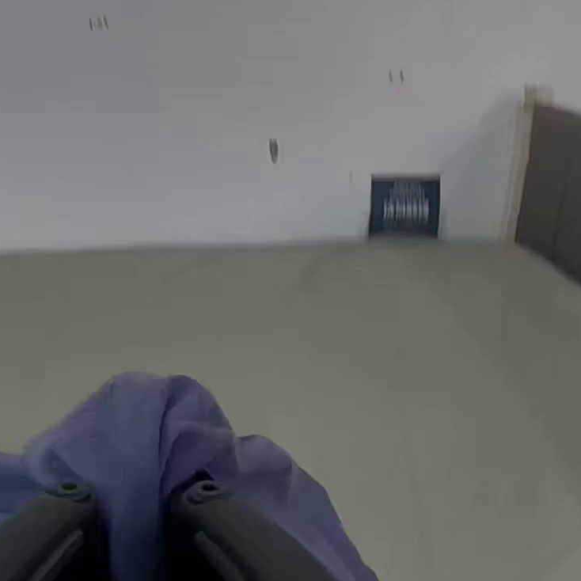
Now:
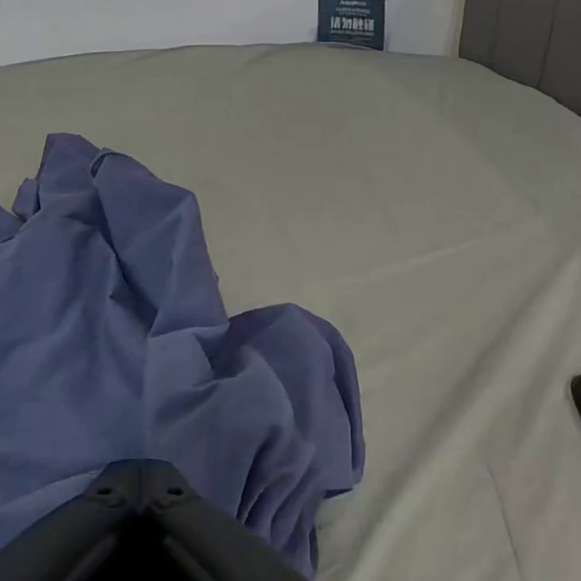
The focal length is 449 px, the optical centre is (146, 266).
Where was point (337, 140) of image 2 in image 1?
[388, 437]
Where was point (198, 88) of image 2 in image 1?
[239, 333]
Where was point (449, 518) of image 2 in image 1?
out of view
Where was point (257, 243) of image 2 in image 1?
out of view
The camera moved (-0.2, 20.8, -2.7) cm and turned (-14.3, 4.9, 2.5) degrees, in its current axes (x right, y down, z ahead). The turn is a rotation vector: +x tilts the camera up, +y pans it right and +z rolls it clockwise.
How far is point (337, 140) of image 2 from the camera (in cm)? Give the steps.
Match in image 1: (388, 437)
Lens distortion: too large to triangulate
Depth ≈ 48.4 cm
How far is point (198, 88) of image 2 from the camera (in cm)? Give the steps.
Match in image 1: (239, 333)
Lens distortion: too large to triangulate
Depth ≈ 65.8 cm
